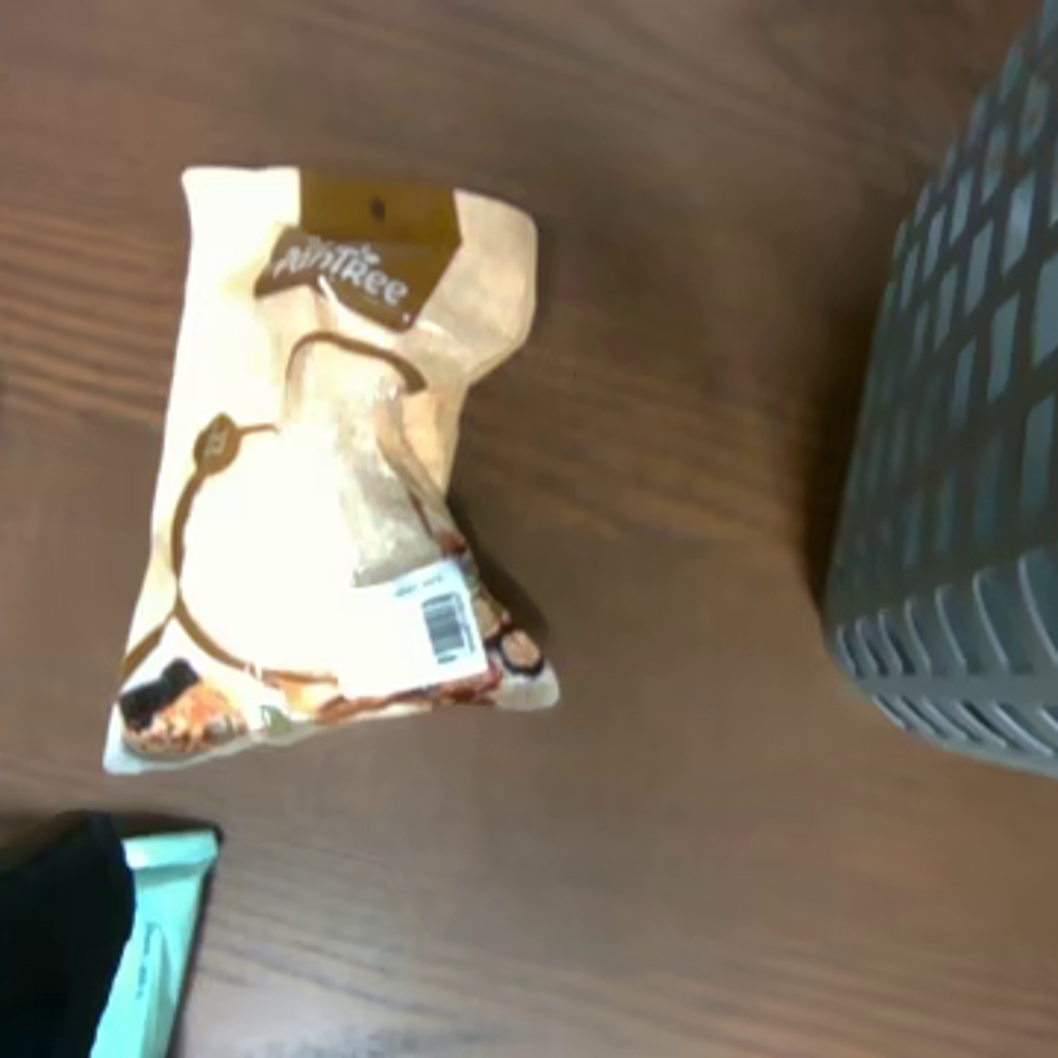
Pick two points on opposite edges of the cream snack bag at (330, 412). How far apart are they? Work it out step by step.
Physical span ≈ 20.4 cm
Endpoints: (330, 177), (330, 724)
Apparent span = 724 - 177 = 547 px
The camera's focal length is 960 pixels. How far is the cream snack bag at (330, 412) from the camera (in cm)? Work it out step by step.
Depth = focal length · physical span / apparent span = 960 · 20.4 / 547 = 35.8 cm
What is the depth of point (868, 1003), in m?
0.352
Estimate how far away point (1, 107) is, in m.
0.379
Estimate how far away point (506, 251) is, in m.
0.331
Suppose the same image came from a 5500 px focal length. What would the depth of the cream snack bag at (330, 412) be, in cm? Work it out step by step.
Depth = focal length · physical span / apparent span = 5500 · 20.4 / 547 = 205.1 cm
